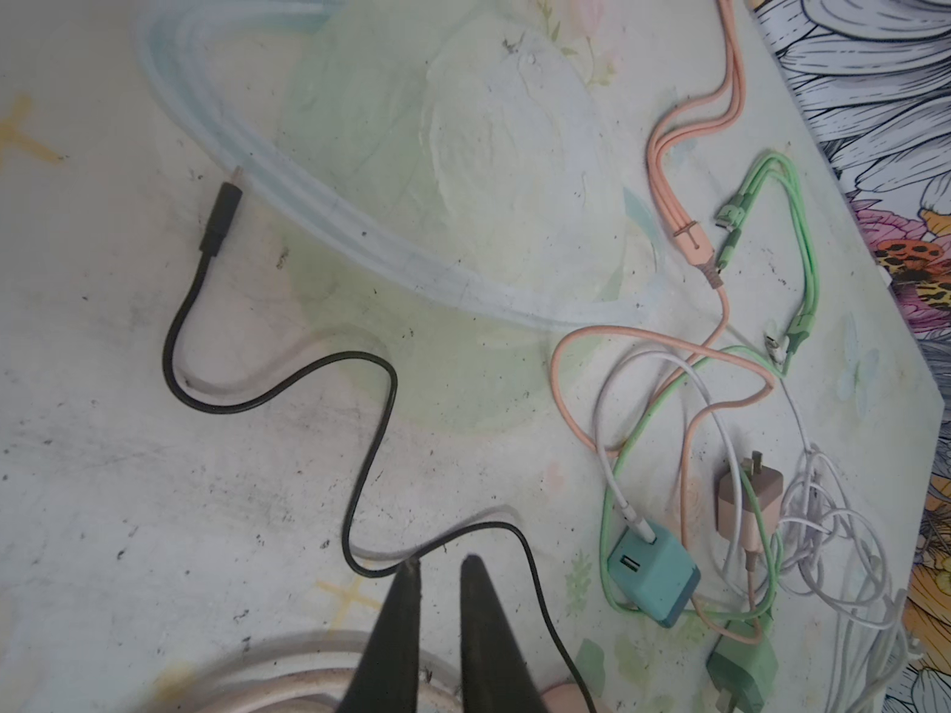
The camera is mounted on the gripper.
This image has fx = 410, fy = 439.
Operator: Which way should the gripper move sideways to bump into the teal charger, left or right, from the camera's view?
Robot: right
Operator: Which side of the image centre has room free of the teal charger, left or right?
Robot: left
